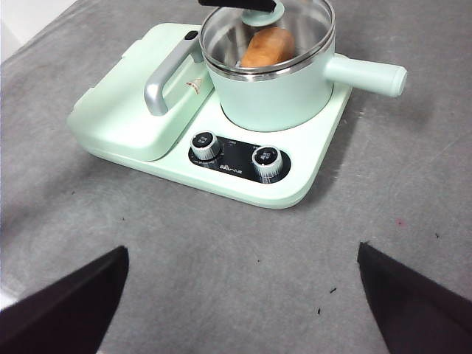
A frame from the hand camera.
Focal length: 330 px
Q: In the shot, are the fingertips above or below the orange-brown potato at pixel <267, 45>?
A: The fingertips appear below the orange-brown potato at pixel <267, 45> in the shot.
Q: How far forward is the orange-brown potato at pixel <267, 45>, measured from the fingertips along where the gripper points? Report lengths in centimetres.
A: Around 30.2 cm to go.
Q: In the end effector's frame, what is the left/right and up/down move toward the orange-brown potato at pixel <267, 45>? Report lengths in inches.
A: It's 1.1 in to the right and 2.9 in up.
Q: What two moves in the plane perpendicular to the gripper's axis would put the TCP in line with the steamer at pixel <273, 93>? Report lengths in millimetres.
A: Aligning the claw with the steamer at pixel <273, 93> in gripper coordinates takes 34 mm to the right and 25 mm up.
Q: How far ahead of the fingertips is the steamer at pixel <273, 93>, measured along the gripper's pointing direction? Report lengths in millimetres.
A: Around 267 mm to go.
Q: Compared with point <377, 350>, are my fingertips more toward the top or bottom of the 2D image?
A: The fingertips are nearer the top of the 2D image than point <377, 350>.
